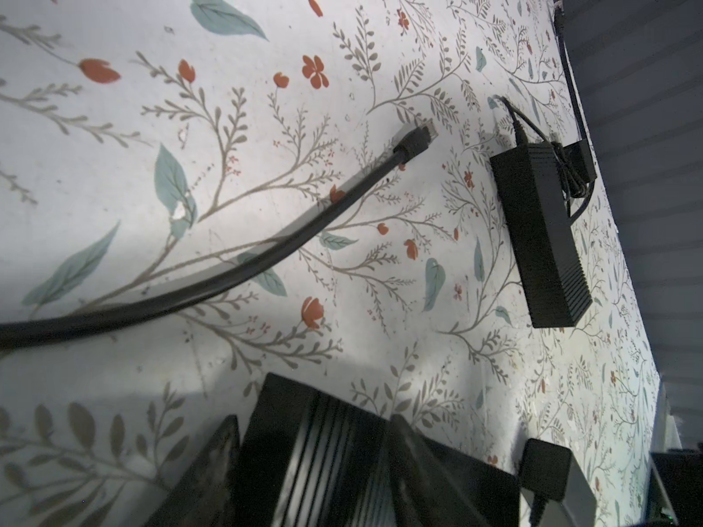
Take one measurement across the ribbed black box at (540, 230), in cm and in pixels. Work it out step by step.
Physical span ≈ 13.8 cm
Opposite edges: (519, 146), (565, 327)
Span in the image = √((565 - 519)² + (327 - 146)²) = 187 px
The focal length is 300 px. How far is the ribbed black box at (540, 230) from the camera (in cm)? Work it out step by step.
Distance = focal length × physical span / span in the image = 300 × 13.8 / 187 = 22.1 cm
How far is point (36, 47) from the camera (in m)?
0.08
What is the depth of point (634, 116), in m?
0.49
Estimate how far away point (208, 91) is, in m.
0.11
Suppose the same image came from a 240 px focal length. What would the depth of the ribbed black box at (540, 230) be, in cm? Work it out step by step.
Distance = focal length × physical span / span in the image = 240 × 13.8 / 187 = 17.7 cm
